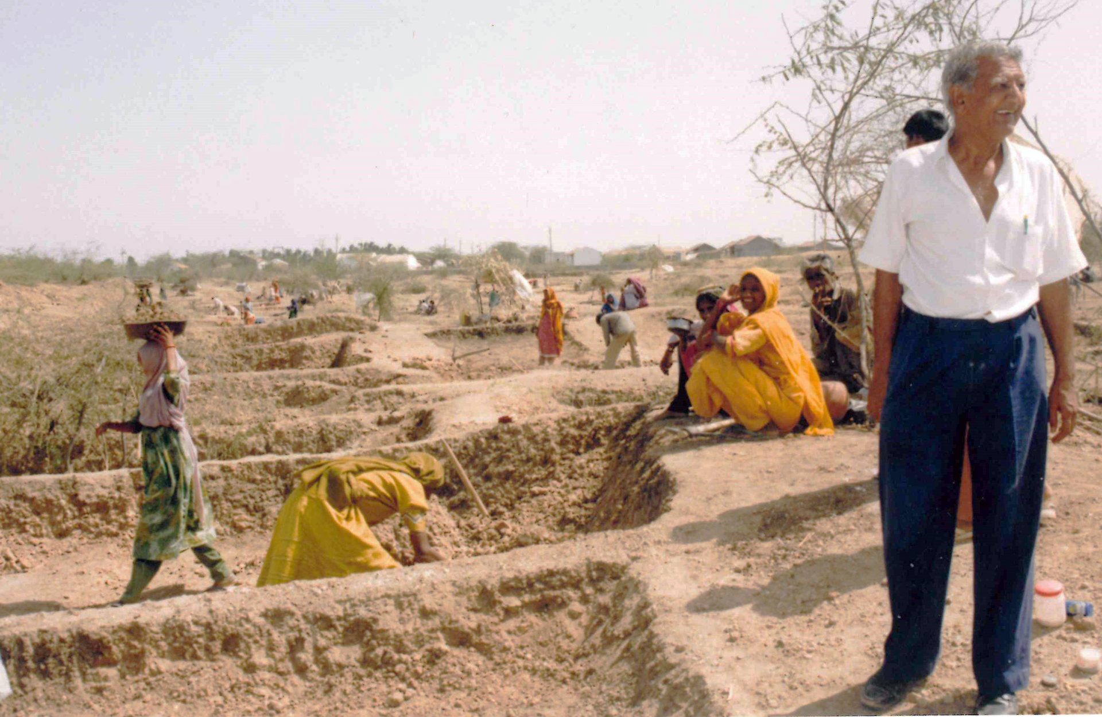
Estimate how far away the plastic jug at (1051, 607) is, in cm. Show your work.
Edge pixels: (1049, 579), (1049, 628)
Actual size ≈ 15.2 cm
Size in pixels = 628 - 579 = 49 px
Focal length ≈ 860 px
Depth = focal length × actual size / size in pixels = 860 × 15.2 / 49 = 266.8 cm
